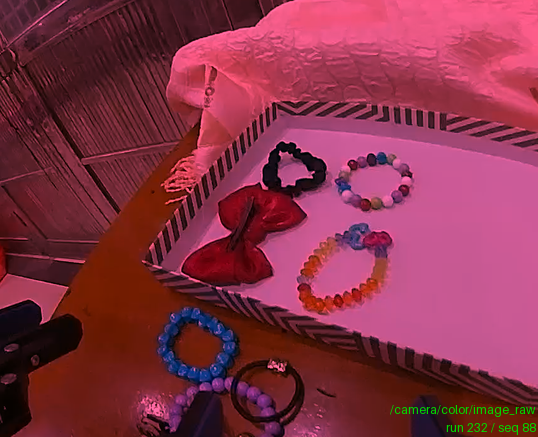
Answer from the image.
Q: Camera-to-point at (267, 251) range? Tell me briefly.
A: Depth: 30.6 centimetres.
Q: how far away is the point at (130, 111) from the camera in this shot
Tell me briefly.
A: Roughly 98.9 centimetres from the viewpoint.
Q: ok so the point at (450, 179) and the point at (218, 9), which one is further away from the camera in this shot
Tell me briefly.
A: The point at (218, 9) is further away.
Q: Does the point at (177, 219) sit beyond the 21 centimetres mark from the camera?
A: yes
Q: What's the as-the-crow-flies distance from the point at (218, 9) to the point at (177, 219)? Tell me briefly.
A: Straight line: 55.9 centimetres.
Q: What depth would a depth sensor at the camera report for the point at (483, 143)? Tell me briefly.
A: The point at (483, 143) sits about 30.6 centimetres away.
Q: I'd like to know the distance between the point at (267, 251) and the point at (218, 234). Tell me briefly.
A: It comes to 5.6 centimetres.
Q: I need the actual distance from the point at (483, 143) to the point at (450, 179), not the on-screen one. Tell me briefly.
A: Around 5.3 centimetres, point to point.
